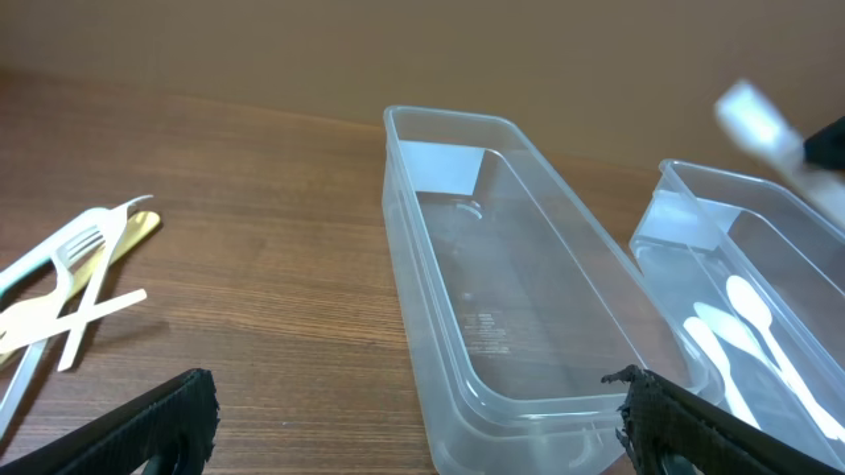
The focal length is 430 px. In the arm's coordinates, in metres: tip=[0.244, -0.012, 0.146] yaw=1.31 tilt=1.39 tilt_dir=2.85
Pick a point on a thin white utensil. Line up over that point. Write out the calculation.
Thin white utensil: pixel (112, 223)
Where the gripper would land: below the picture
Error right in the picture ≈ -0.217 m
Error up in the picture ≈ 0.211 m
Picture right, in the arm's axes = (cos(yaw), sin(yaw)) = (cos(1.31), sin(1.31)) = (0.258, 0.966)
Picture up, in the arm's axes = (-sin(yaw), cos(yaw)) = (-0.966, 0.258)
Move = error right × picture right + error up × picture up = -0.217 × (0.258, 0.966) + 0.211 × (-0.966, 0.258) = (-0.260, -0.155) m
Target = tip + move = (0.244, -0.012) + (-0.260, -0.155) = (-0.016, -0.167) m
Distance to move = √((-0.260)² + (-0.155)²) = 0.303 m
Already lined up (within 0.02 m)? 0.303 ≥ 0.02, so no
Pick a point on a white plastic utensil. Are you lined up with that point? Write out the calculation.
White plastic utensil: pixel (753, 309)
Where the gripper would land: below the picture
Error right in the picture ≈ 0.340 m
Error up in the picture ≈ 0.224 m
Picture right, in the arm's axes = (cos(yaw), sin(yaw)) = (cos(1.31), sin(1.31)) = (0.258, 0.966)
Picture up, in the arm's axes = (-sin(yaw), cos(yaw)) = (-0.966, 0.258)
Move = error right × picture right + error up × picture up = 0.340 × (0.258, 0.966) + 0.224 × (-0.966, 0.258) = (-0.129, 0.386) m
Target = tip + move = (0.244, -0.012) + (-0.129, 0.386) = (0.115, 0.374) m
Distance to move = √((-0.129)² + 0.386²) = 0.407 m
Lined up (within 0.02 m)? 0.407 ≥ 0.02, so no
